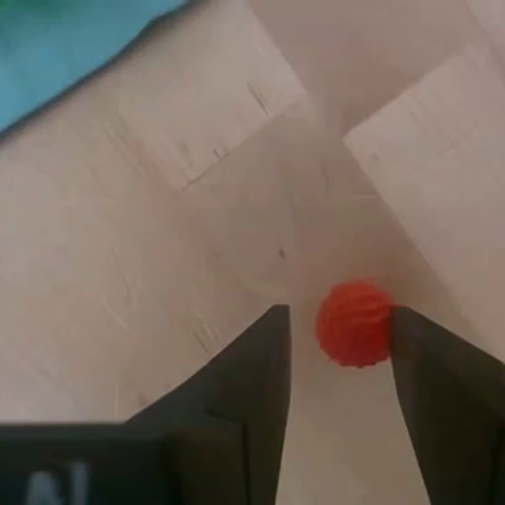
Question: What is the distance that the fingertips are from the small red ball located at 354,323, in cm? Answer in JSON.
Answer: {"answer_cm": 0.4}

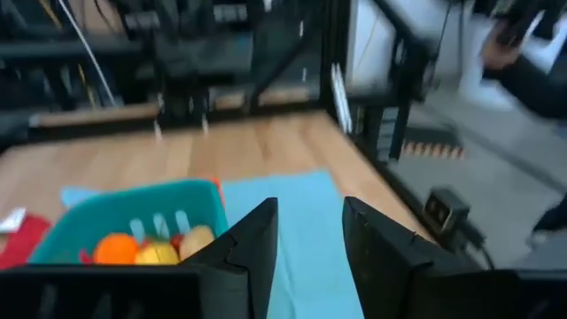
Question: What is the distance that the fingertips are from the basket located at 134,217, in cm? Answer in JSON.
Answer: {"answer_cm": 31.4}

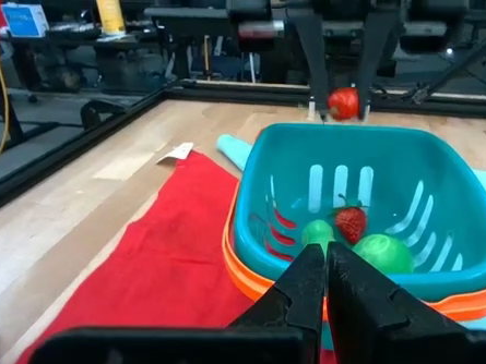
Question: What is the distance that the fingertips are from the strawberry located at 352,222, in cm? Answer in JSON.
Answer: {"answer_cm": 22.5}

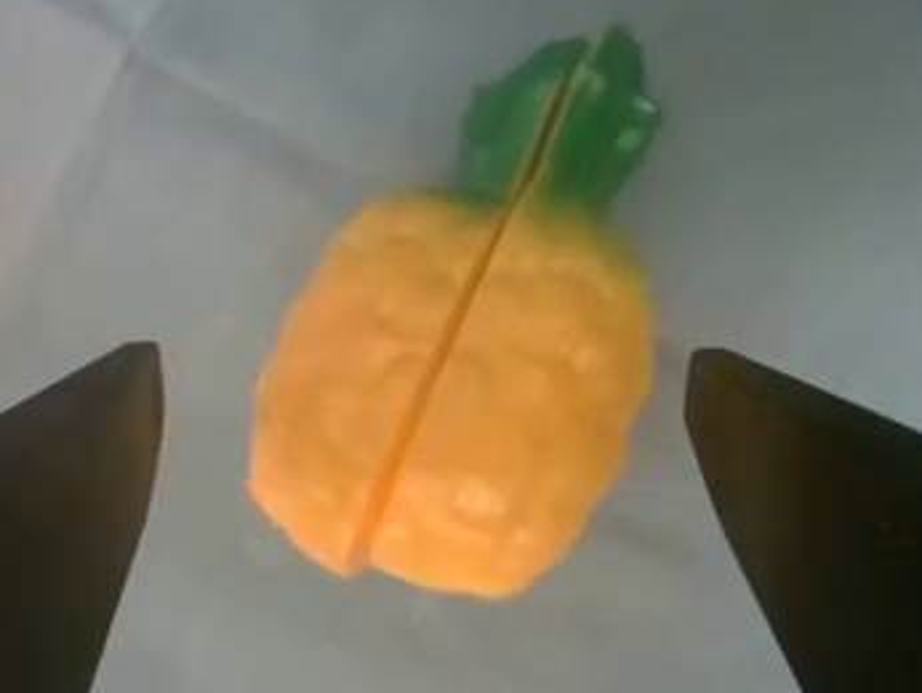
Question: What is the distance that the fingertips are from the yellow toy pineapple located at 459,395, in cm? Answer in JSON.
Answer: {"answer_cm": 0.7}

